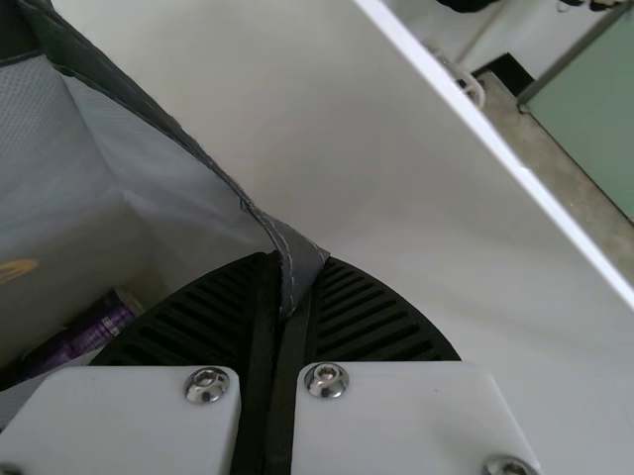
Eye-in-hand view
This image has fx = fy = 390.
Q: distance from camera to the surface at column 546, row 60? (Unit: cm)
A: The surface at column 546, row 60 sits about 158.4 centimetres away.
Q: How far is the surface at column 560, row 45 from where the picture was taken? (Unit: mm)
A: Somewhere near 1515 millimetres.
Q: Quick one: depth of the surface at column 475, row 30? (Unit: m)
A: About 1.380 metres.
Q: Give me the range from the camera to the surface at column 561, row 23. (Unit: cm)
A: Approximately 146.6 centimetres.
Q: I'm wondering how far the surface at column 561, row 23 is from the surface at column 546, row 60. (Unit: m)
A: Roughly 0.149 metres in a straight line.
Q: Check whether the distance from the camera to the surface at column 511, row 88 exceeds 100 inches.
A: no
